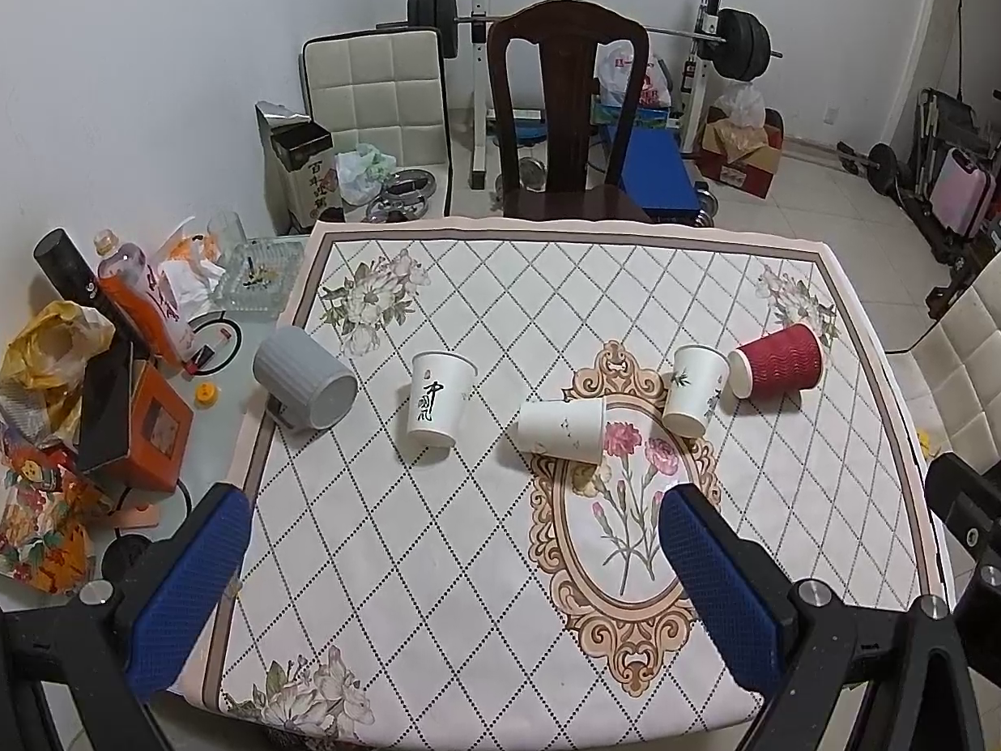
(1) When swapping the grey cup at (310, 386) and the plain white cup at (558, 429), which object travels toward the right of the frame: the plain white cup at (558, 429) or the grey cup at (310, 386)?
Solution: the grey cup
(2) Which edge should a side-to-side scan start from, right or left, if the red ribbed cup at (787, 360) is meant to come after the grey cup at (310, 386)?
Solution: left
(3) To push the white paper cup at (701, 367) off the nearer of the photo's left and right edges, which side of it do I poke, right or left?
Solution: left
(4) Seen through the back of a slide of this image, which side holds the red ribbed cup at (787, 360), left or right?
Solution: left
